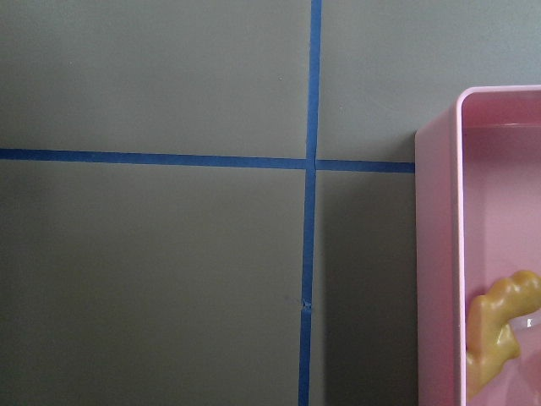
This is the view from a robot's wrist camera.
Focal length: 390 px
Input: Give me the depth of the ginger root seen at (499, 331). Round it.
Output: Roughly 14 in
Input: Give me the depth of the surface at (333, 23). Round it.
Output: Roughly 15 in
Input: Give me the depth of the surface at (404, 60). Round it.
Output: Roughly 15 in
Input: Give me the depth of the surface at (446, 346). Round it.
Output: Roughly 12 in
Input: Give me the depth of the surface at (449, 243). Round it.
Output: Roughly 12 in
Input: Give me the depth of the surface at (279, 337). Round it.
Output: Roughly 15 in
